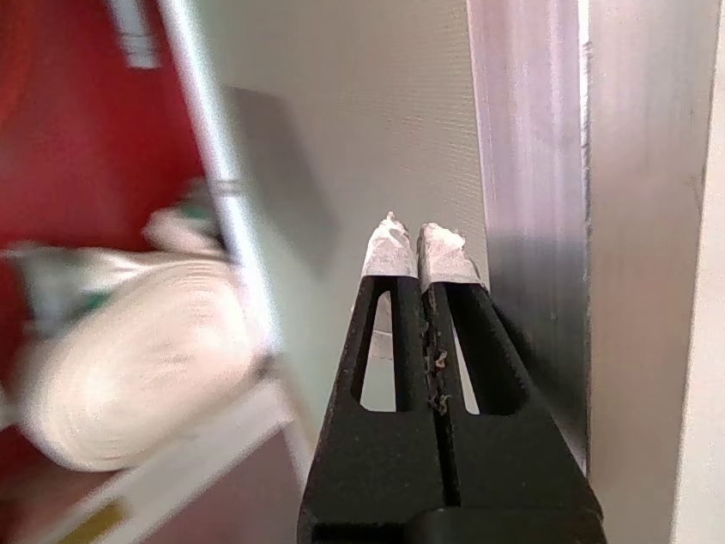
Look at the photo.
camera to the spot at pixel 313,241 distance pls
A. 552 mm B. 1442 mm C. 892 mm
A. 552 mm
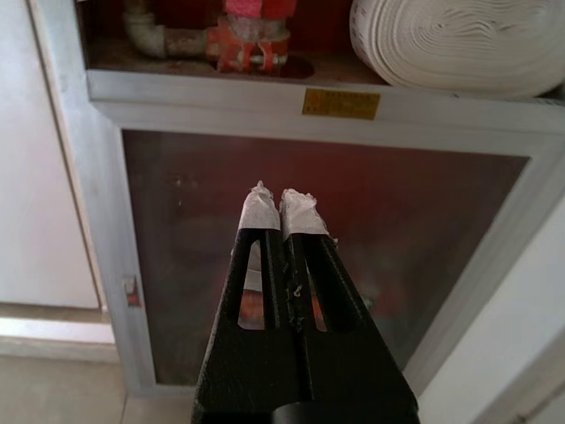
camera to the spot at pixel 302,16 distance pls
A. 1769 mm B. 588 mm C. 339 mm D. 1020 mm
B. 588 mm
